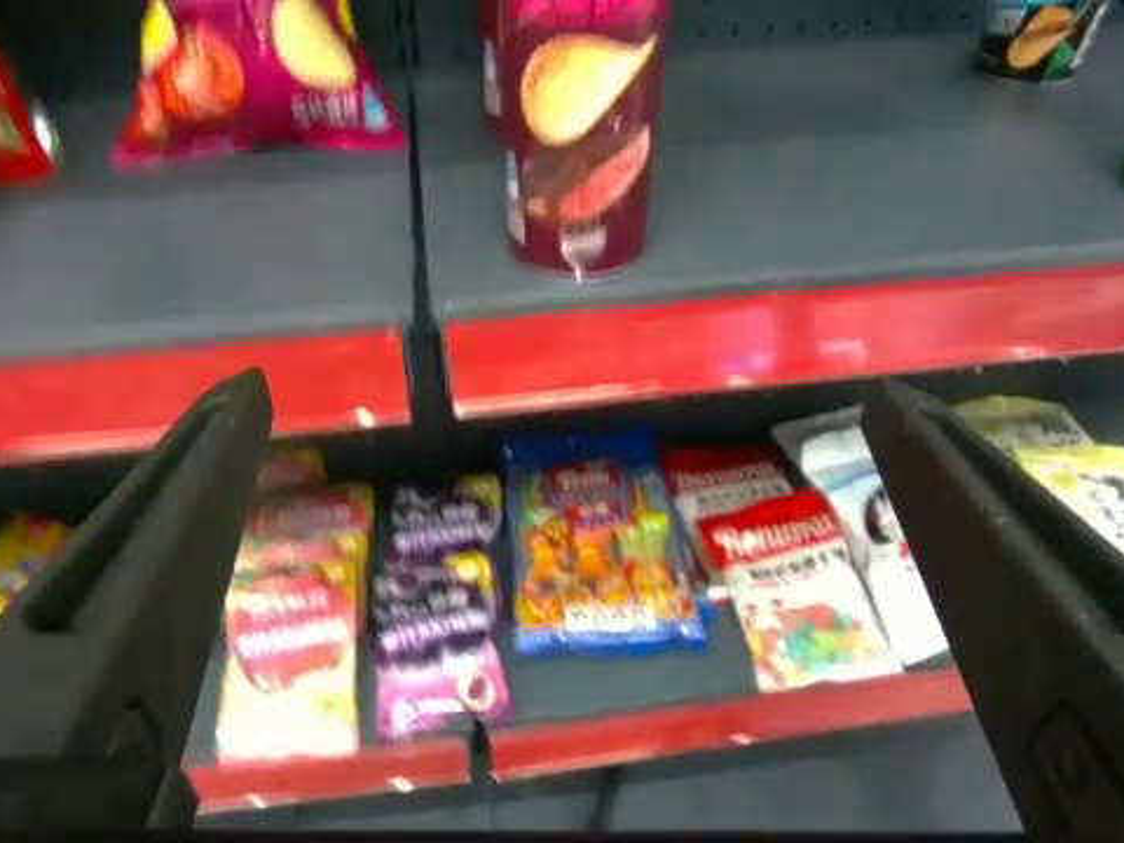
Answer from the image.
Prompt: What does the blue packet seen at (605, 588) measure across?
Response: 15.1 cm.

